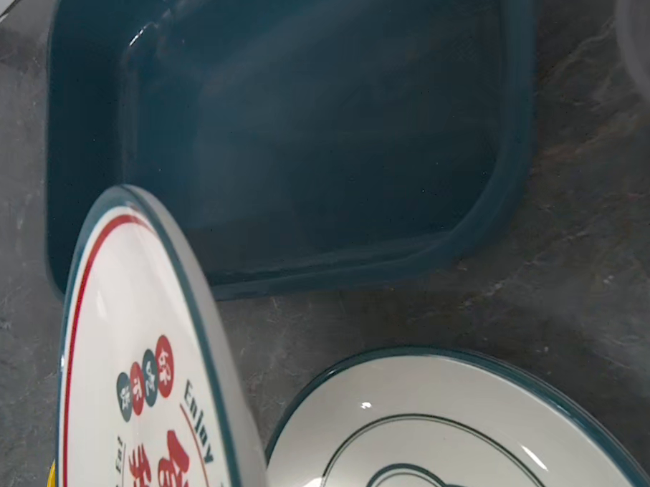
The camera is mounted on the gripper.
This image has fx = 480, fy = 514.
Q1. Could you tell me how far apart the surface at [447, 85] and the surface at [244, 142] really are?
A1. About 14.3 cm.

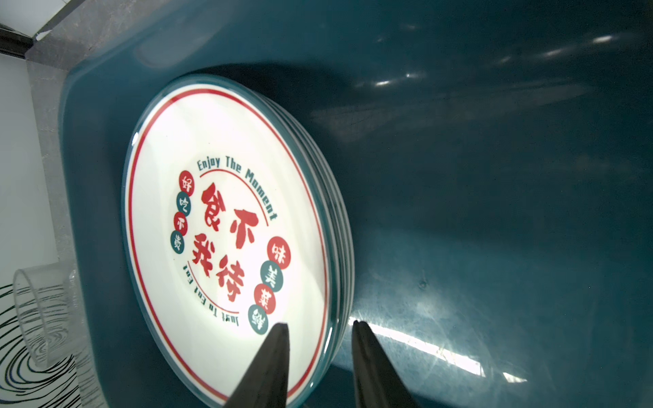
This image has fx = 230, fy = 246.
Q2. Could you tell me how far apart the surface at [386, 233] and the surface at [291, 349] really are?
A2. About 8.0 cm.

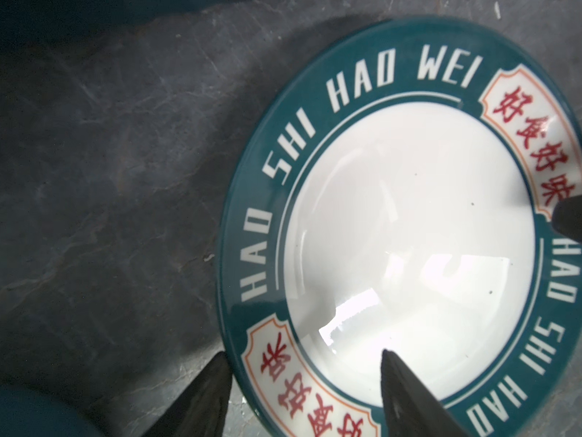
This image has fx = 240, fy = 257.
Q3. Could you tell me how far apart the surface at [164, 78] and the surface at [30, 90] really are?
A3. About 4.9 cm.

